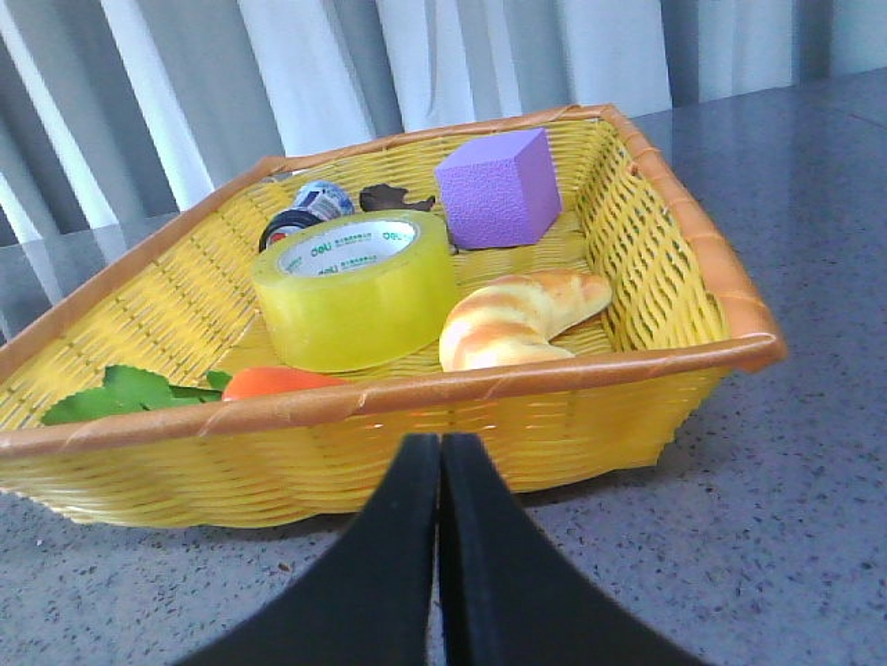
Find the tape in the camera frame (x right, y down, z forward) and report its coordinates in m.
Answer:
(-0.041, -0.014, 0.338)
